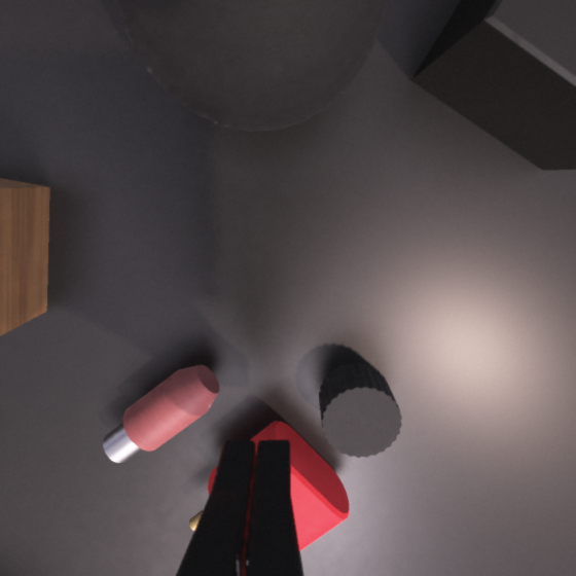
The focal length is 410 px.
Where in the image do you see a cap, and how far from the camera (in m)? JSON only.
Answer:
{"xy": [358, 410], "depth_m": 0.126}

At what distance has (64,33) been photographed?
0.116 m

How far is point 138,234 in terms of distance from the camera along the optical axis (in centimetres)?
13.0

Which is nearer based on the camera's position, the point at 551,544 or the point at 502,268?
the point at 502,268

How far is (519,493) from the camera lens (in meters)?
0.153

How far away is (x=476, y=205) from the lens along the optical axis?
0.414ft

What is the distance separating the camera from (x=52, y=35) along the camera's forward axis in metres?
0.116

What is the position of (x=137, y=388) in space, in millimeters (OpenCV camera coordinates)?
(-53, 35, 144)

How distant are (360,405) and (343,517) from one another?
0.127ft

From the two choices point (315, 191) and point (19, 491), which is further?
point (19, 491)

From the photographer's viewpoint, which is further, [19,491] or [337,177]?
[19,491]

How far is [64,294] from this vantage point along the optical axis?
0.135m

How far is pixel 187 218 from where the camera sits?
0.128 meters

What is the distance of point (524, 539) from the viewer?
0.519 feet

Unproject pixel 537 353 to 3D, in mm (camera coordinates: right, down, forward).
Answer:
(84, 22, 139)

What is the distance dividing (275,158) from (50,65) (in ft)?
0.226

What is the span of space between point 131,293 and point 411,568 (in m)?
0.151

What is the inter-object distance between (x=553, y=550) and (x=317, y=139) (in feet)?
0.583

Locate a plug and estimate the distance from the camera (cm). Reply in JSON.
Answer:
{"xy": [163, 412], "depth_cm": 12.8}
